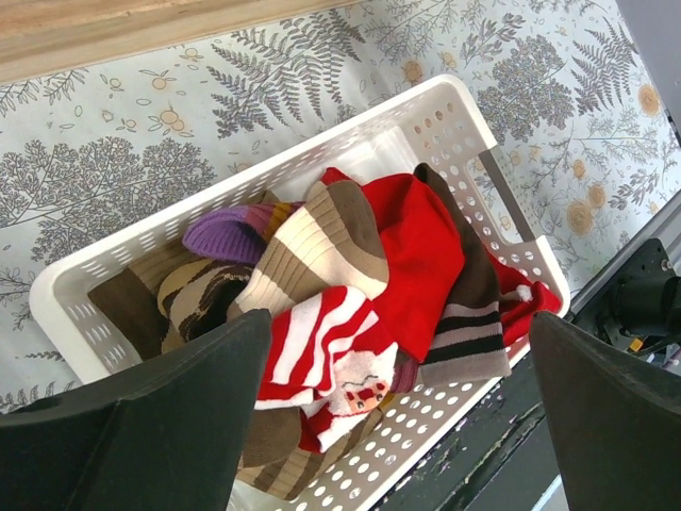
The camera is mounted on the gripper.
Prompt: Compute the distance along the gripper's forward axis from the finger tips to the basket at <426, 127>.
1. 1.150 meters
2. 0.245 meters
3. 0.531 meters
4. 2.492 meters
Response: 2.

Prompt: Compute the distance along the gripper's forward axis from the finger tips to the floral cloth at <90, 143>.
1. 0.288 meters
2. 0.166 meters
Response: 2.

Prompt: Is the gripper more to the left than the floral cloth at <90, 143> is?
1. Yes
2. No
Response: 2.

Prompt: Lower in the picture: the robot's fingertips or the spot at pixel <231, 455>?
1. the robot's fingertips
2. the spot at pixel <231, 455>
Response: 2.

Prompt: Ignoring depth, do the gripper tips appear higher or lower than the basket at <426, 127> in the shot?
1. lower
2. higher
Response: 1.

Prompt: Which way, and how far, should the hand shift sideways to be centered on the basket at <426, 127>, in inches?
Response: Right 0.7 inches.

